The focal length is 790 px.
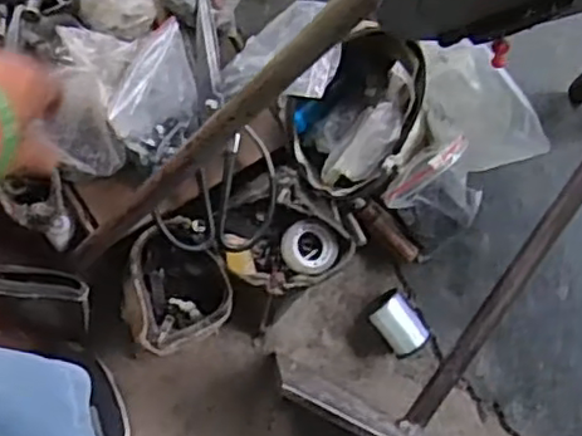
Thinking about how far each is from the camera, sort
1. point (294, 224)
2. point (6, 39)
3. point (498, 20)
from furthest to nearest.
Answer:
point (294, 224) > point (6, 39) > point (498, 20)

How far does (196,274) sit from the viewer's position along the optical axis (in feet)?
2.03

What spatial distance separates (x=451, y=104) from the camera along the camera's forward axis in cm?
68.4

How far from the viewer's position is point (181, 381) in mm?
665

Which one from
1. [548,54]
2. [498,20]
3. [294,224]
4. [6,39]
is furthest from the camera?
[548,54]

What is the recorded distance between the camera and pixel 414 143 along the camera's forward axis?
0.64 meters

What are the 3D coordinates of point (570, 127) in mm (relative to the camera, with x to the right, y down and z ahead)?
(250, -81, 709)

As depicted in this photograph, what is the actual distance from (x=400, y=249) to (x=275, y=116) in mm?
165

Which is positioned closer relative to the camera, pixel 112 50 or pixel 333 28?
pixel 333 28

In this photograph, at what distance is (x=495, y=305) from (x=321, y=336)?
15.5 cm

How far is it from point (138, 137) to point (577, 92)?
15.50 inches

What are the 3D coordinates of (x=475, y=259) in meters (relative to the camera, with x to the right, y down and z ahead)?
(0.166, 0.037, 0.711)

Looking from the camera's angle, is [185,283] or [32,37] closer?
[32,37]

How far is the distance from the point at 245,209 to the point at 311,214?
0.05 metres

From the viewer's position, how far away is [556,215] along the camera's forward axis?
0.62 m

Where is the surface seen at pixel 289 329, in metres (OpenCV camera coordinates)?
(-0.001, 0.098, 0.690)

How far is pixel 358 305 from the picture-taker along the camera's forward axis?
700mm

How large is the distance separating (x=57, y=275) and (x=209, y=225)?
11.7cm

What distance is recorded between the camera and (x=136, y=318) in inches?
24.00

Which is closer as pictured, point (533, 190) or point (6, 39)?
point (6, 39)

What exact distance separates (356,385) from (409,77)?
27.5 centimetres

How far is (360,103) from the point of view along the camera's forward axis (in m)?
0.65

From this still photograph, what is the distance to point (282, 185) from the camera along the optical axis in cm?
60.8
